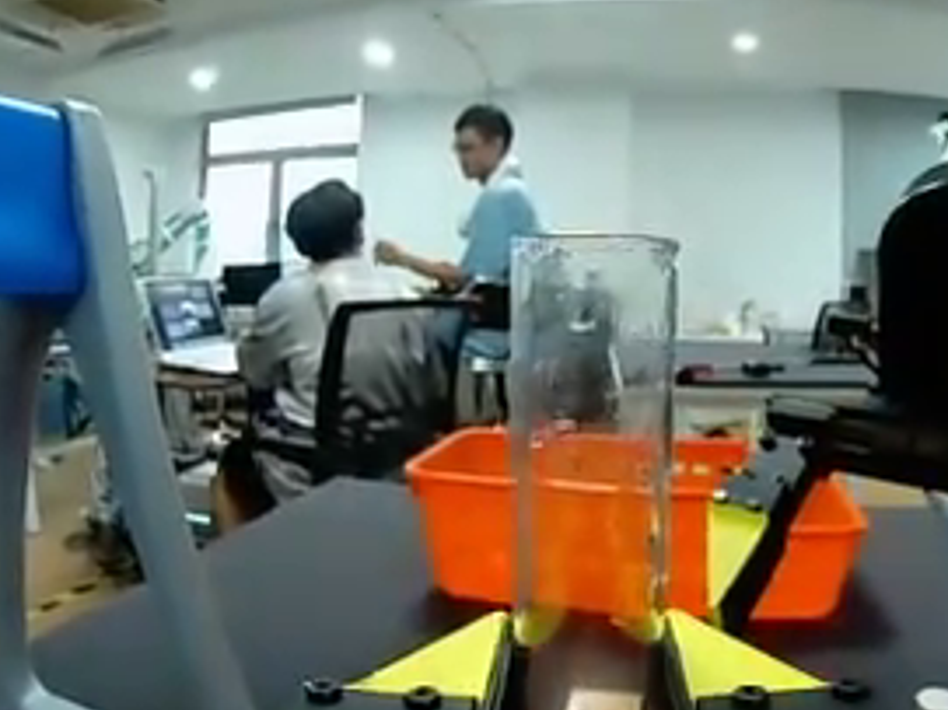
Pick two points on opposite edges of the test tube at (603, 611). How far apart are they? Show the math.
Real size ≈ 1.8 cm
Edges: (520, 610), (660, 613)
Size in the image = √((660 − 520)² + (613 − 610)²) = 140 px
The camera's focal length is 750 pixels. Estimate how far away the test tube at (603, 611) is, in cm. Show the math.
Distance = focal length × real size / size in the image = 750 × 1.8 / 140 = 9.6 cm
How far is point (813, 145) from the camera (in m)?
5.106
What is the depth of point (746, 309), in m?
4.055
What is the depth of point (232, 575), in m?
0.464
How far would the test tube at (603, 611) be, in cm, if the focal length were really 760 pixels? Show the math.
Distance = focal length × real size / size in the image = 760 × 1.8 / 140 = 9.8 cm
